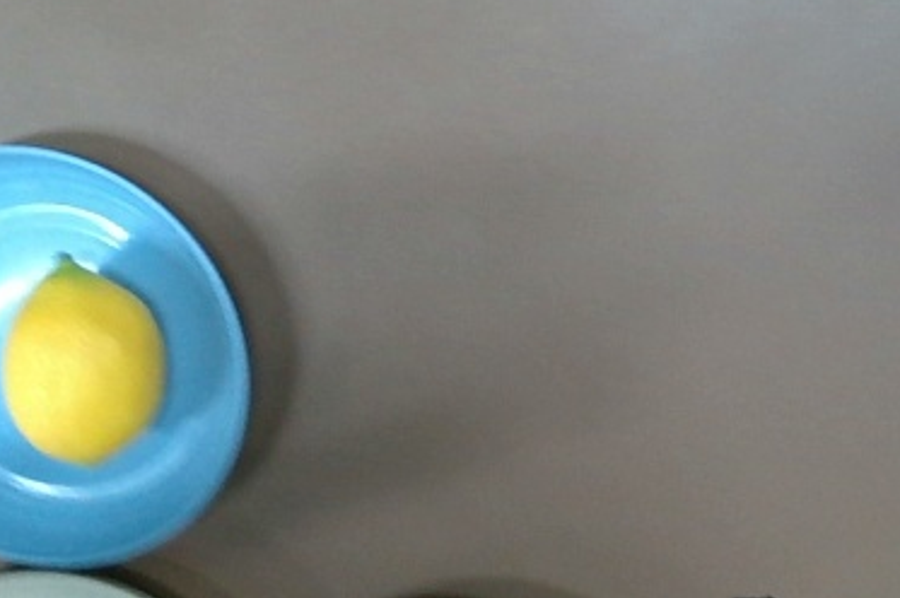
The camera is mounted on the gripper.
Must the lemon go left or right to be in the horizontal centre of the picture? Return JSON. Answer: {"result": "right"}
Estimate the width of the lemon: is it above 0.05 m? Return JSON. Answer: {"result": true}
